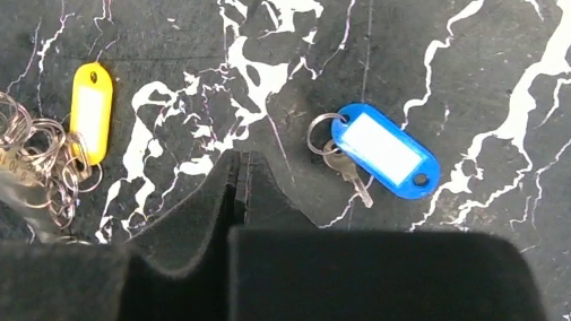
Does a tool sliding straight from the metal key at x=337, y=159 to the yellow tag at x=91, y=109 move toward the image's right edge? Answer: no
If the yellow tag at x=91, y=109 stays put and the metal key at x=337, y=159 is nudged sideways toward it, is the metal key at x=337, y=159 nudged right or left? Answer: left
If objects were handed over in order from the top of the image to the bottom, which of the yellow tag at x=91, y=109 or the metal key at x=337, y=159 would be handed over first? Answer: the yellow tag
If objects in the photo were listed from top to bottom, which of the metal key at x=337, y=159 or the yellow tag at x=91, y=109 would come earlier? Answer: the yellow tag
